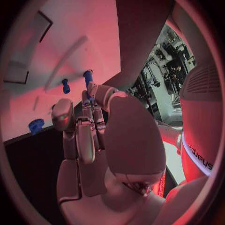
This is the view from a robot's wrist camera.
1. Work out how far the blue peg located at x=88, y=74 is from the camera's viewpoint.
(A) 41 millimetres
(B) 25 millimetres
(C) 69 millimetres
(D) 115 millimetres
(D)
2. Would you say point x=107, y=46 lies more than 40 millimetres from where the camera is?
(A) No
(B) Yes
(B)
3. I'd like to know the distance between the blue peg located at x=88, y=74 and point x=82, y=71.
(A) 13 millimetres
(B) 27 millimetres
(A)
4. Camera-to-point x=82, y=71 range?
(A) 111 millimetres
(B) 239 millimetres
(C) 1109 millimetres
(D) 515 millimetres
(A)
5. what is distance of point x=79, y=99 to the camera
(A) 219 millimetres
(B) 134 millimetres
(A)
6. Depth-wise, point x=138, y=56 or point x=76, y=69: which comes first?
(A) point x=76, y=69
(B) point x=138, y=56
(A)
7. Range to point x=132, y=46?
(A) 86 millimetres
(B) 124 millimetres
(B)
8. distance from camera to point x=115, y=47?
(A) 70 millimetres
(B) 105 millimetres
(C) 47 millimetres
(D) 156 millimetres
(B)
